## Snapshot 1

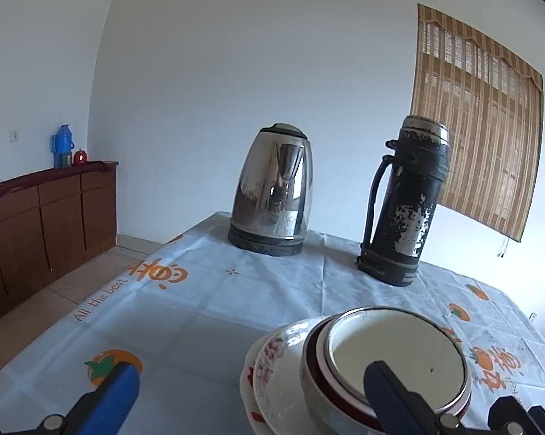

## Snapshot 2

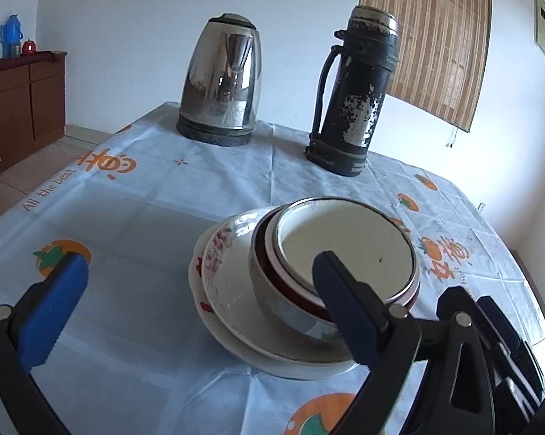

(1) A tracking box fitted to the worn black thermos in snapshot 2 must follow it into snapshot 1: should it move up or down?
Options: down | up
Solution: down
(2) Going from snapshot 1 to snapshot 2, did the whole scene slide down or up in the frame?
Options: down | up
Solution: up
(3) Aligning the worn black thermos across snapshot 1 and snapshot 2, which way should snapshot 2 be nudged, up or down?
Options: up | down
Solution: down
